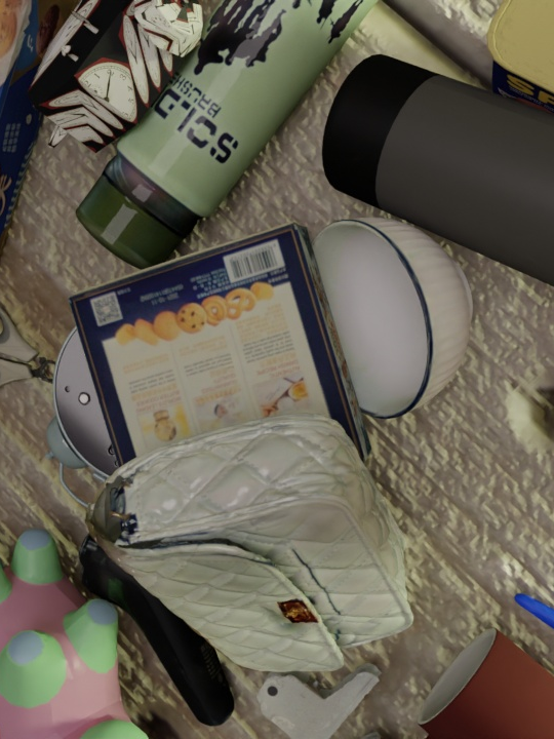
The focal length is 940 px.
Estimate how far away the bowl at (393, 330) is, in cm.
55.4
